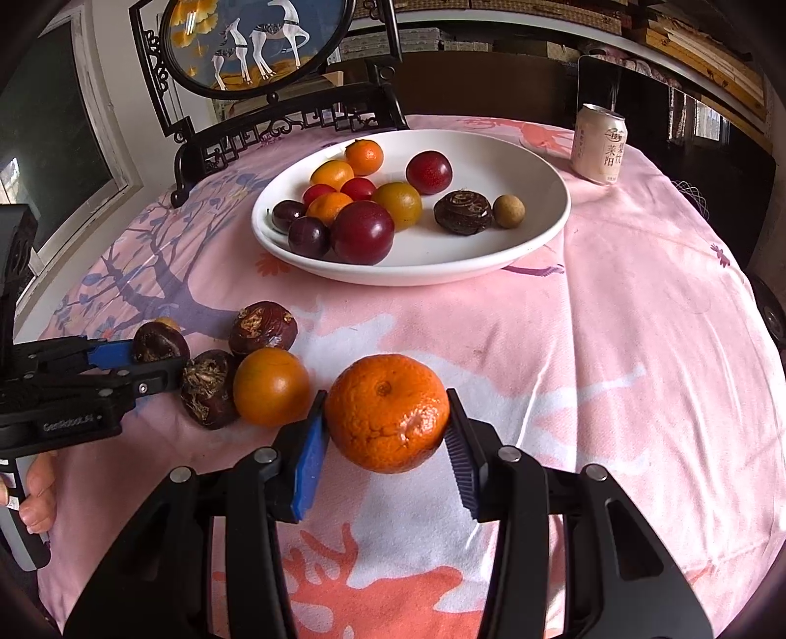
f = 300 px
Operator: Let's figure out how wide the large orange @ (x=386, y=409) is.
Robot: It measures about 1.7 inches.
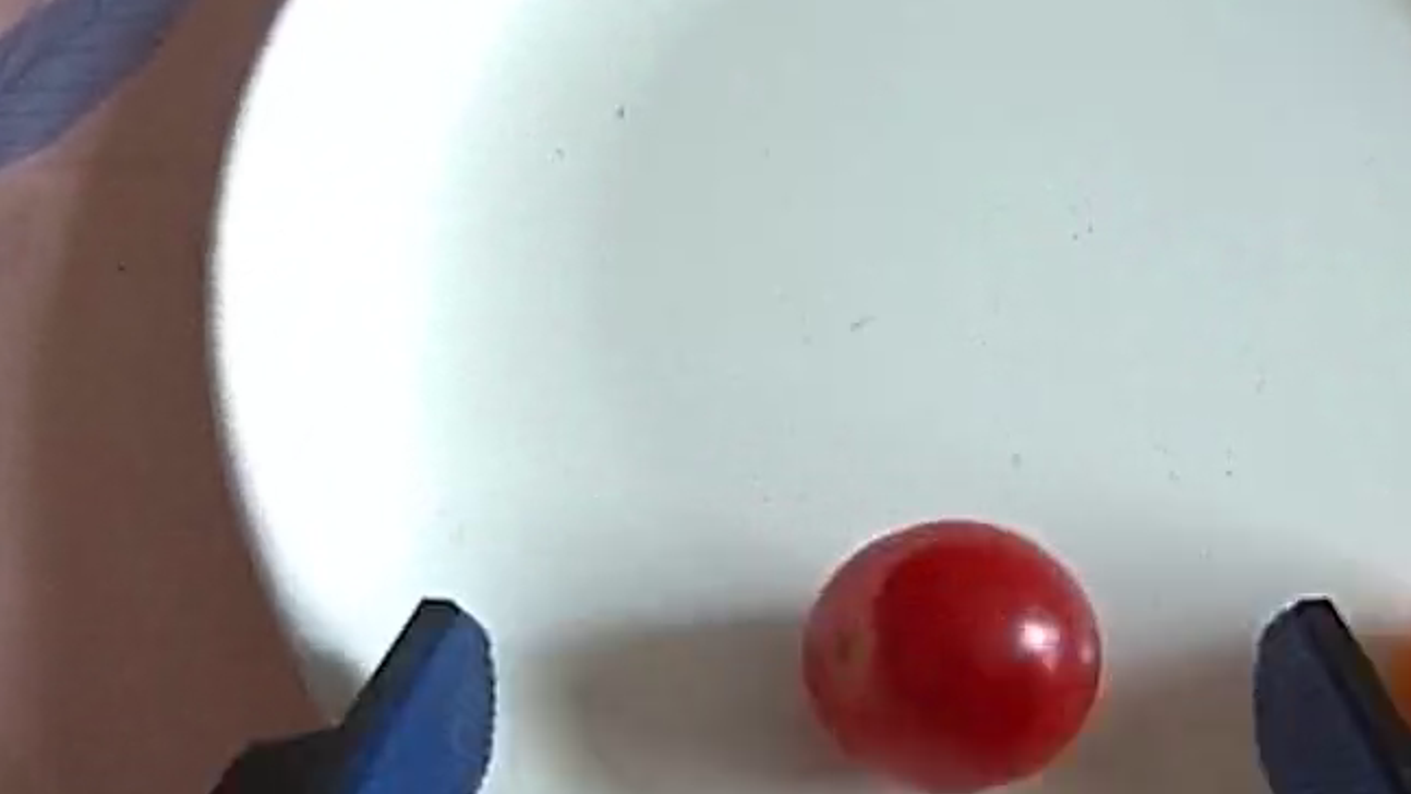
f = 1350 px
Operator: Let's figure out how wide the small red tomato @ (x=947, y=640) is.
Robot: It measures about 1.2 inches.
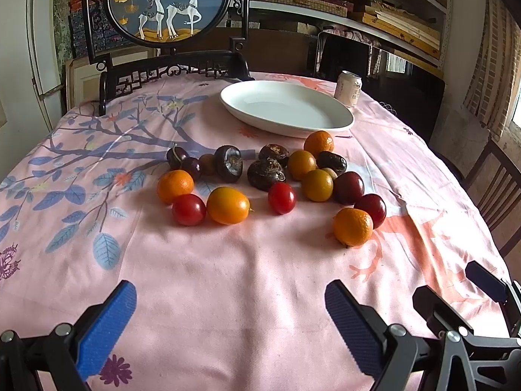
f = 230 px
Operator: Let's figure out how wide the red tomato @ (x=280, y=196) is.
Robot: It measures about 1.1 inches.
